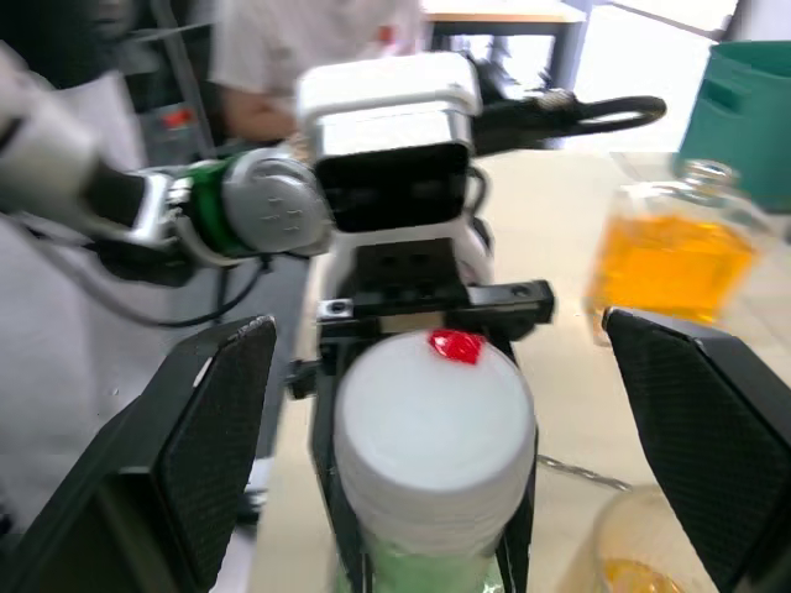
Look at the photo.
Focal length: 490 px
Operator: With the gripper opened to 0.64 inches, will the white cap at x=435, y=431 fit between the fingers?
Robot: no
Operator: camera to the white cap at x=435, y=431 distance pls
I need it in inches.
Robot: 3.2 inches from the camera.
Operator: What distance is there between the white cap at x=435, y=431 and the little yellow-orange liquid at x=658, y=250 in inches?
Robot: Close to 11.7 inches.
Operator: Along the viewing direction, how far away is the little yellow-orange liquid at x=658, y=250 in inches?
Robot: 12.6 inches from the camera.
